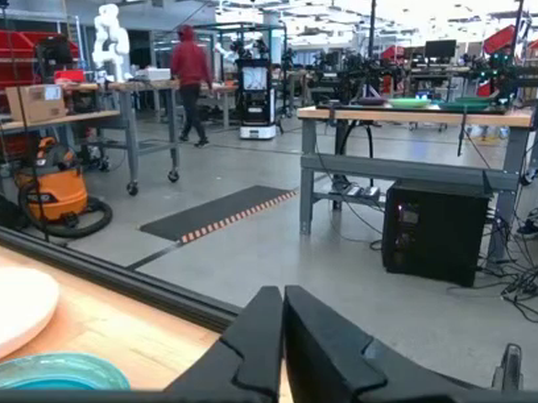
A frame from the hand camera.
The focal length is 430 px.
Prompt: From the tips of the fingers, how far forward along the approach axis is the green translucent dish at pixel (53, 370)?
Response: About 19.1 centimetres along the axis.

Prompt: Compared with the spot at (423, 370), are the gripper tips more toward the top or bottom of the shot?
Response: The gripper tips are closer to the top edge than the spot at (423, 370).

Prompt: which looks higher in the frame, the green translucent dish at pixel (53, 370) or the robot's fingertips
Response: The robot's fingertips are higher in the frame.

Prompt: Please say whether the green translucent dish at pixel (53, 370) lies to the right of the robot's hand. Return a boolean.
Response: false

